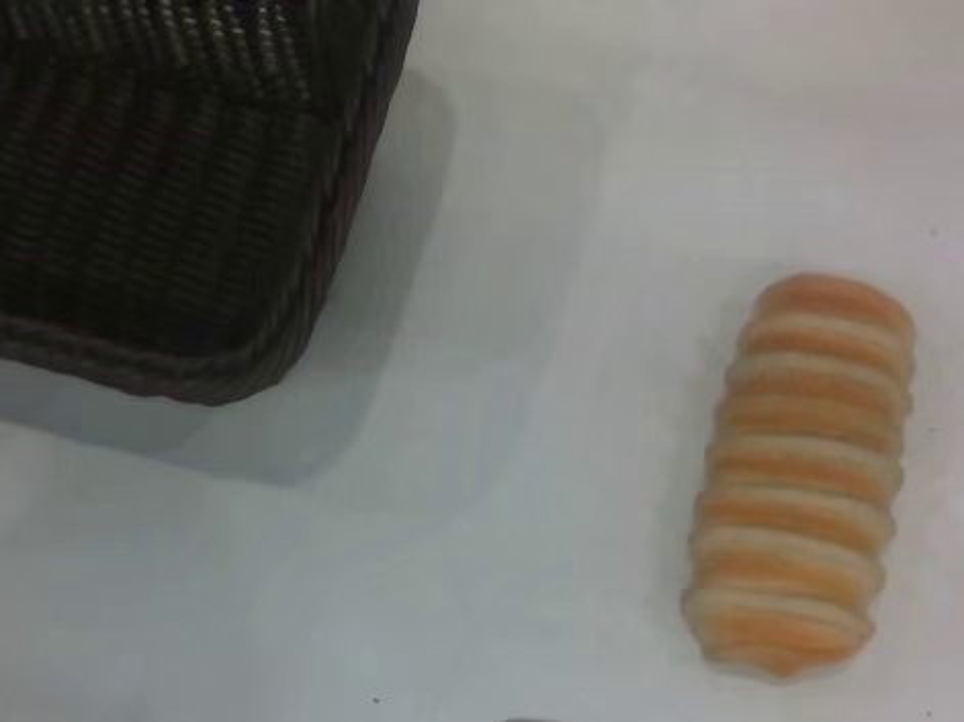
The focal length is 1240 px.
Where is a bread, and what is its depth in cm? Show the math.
Pixel: (799, 502)
Edge pixels: (763, 674), (842, 279)
Span in pixels = √((842 - 763)² + (674 - 279)²) = 403 px
Physical span ≈ 14.6 cm
Distance = focal length · physical span / span in pixels = 1240 · 14.6 / 403 = 44.9 cm
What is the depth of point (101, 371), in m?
0.439
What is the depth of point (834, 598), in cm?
41.6
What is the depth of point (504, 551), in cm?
48.6
